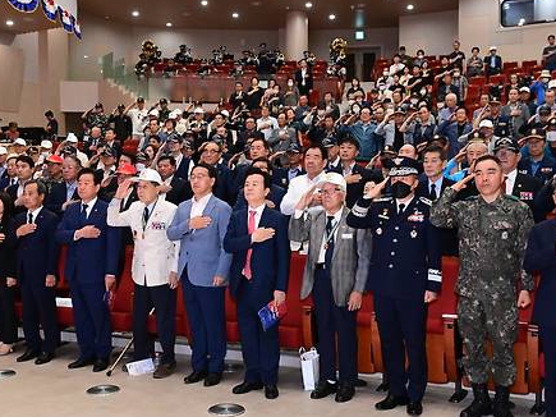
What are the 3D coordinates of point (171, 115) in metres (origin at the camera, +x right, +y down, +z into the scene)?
(-2.07, -1.80, 13.93)

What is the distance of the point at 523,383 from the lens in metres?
4.46

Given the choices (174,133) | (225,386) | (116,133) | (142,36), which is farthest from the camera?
(142,36)

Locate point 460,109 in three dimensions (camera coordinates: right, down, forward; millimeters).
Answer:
(2684, -1456, 10771)

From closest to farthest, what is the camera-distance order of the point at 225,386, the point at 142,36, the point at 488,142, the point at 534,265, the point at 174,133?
the point at 534,265, the point at 225,386, the point at 488,142, the point at 174,133, the point at 142,36

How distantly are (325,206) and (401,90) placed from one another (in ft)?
37.6

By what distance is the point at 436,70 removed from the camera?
56.9 ft

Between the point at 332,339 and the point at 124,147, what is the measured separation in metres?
9.84

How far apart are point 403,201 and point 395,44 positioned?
23.4 m

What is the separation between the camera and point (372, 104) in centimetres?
1362

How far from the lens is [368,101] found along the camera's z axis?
14.9 meters

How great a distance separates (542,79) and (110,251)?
31.5ft

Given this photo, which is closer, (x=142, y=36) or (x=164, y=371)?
(x=164, y=371)

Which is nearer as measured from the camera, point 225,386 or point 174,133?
point 225,386

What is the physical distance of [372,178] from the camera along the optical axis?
5711mm

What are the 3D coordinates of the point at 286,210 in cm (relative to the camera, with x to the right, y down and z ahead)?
(7, 2, 568)

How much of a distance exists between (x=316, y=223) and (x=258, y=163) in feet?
4.70

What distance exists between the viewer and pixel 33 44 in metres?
21.8

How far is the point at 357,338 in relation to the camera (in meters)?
4.94

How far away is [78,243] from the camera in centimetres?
564

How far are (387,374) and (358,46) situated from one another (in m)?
24.0

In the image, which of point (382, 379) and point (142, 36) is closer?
point (382, 379)

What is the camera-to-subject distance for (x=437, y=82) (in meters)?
15.6
